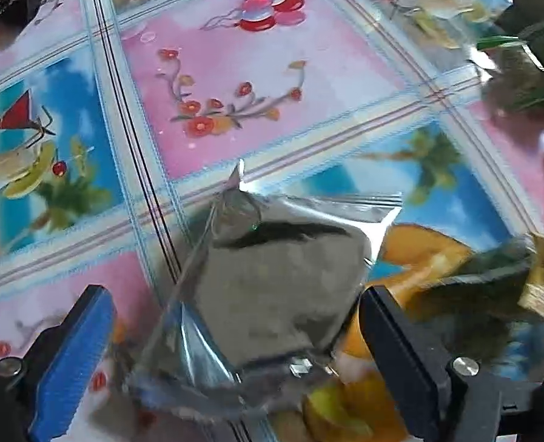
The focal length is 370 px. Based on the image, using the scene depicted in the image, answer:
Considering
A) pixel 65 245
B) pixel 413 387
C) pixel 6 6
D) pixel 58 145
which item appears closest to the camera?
pixel 413 387

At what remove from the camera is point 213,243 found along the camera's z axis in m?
0.13

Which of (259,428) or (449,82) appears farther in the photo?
(449,82)

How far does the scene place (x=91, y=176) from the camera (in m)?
0.16

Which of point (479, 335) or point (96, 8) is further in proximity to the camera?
point (96, 8)

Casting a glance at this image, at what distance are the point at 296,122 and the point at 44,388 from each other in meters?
0.15

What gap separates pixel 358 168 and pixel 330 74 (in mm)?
56

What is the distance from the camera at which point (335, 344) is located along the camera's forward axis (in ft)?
0.38

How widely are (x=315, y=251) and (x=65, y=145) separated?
5.51 inches

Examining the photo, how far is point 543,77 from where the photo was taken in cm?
15.6

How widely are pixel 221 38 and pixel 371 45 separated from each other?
0.09 meters

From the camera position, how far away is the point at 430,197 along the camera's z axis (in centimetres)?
15.3

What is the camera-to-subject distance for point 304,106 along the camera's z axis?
17.2 cm

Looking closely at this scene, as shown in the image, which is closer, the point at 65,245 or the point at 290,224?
the point at 290,224

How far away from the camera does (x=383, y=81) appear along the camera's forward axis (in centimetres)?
17.7

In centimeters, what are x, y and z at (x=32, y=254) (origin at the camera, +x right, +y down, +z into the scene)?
(-11.2, 1.8, 14.9)

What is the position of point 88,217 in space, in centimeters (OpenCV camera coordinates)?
(-8.3, -0.1, 15.5)

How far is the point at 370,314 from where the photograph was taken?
104 mm

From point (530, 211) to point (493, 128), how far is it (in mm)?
47

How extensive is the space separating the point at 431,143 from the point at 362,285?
0.280ft

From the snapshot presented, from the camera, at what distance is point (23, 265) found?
0.483 ft

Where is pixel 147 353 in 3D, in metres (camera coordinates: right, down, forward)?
(-0.043, 0.048, 0.123)

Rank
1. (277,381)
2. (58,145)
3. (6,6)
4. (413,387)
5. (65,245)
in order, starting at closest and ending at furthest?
(413,387), (277,381), (65,245), (58,145), (6,6)
